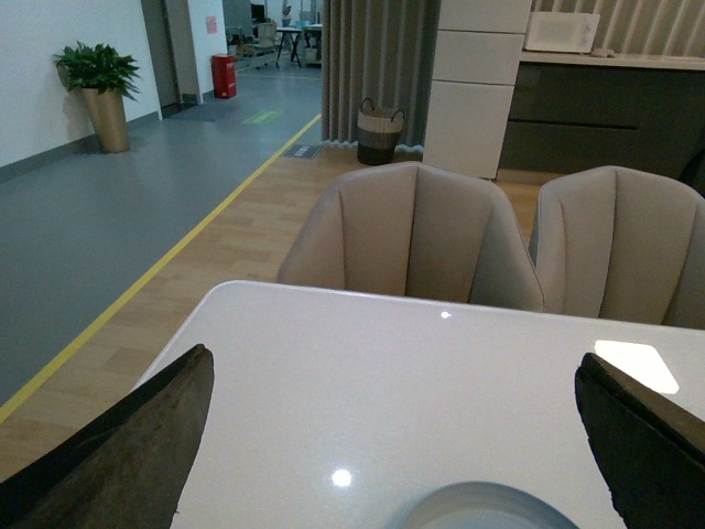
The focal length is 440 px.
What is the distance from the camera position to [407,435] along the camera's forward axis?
0.52 meters

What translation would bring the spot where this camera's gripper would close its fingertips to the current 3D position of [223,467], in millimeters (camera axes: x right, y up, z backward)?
(-150, -195, -378)

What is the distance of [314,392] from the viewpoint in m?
0.58

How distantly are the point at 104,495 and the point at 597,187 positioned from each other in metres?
0.91

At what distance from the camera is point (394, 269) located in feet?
2.76

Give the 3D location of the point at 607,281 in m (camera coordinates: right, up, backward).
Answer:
(0.485, -0.020, -0.828)

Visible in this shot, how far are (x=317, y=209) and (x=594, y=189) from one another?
0.51m

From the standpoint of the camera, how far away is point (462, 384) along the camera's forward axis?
23.59 inches

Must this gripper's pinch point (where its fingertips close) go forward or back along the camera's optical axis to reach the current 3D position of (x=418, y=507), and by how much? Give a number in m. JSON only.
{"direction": "forward", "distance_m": 0.326}

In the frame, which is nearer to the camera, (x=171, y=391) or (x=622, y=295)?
(x=171, y=391)

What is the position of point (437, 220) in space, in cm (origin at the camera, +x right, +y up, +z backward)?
(15.7, 9.1, -80.4)

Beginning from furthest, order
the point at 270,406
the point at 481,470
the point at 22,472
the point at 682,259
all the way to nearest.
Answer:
1. the point at 682,259
2. the point at 270,406
3. the point at 481,470
4. the point at 22,472

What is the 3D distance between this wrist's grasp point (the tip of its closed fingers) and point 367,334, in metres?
0.61

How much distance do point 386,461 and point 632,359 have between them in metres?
0.44

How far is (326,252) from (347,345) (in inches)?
8.12

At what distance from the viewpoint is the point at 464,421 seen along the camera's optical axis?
21.21 inches

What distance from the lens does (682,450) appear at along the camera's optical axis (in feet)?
0.23

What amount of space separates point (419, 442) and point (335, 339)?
0.740 ft

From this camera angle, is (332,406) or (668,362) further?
(668,362)

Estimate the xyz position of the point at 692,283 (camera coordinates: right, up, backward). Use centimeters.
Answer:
(61.9, -2.3, -79.2)

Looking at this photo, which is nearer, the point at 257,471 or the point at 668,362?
the point at 257,471

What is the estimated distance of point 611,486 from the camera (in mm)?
89

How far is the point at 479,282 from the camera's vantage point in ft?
2.65

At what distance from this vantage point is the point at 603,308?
2.762 ft

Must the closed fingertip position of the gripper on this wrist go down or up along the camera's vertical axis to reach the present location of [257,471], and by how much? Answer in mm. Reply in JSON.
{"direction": "down", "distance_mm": 196}

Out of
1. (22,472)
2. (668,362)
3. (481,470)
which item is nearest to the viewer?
(22,472)

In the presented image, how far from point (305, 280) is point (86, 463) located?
29.55 inches
